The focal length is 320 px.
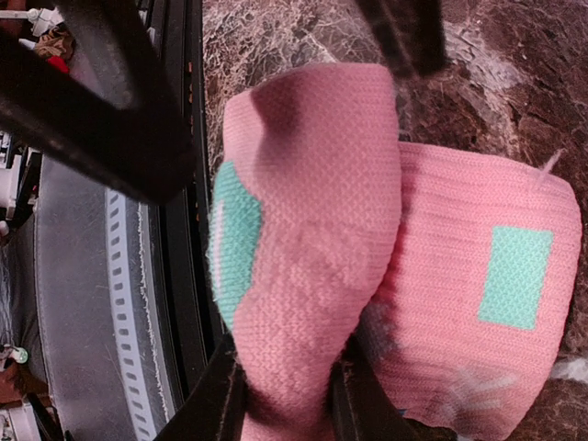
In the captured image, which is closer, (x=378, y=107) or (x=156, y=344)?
(x=378, y=107)

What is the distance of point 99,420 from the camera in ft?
0.773

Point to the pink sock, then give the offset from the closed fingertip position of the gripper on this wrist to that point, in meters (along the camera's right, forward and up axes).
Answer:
(308, 211), offset (0.003, -0.018, 0.032)

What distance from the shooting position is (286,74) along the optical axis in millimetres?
61

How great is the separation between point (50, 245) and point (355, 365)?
17.86 inches

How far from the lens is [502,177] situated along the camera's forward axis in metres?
0.066

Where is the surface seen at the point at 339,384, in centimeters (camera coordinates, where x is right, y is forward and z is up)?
(1.2, 6.1, -3.5)

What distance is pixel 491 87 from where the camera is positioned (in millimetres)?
77

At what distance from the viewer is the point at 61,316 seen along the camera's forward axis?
31.0 centimetres

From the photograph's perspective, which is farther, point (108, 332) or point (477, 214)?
point (108, 332)

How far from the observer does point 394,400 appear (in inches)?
1.79

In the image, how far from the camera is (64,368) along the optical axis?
31.1 cm

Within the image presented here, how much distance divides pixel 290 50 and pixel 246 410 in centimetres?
13.5

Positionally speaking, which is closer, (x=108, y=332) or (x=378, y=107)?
(x=378, y=107)

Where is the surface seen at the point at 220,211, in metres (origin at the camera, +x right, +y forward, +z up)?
(-0.014, 0.070, 0.002)

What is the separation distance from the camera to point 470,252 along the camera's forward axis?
0.068 m

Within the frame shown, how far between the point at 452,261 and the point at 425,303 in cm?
1.2

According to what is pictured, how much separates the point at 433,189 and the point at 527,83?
0.050 meters
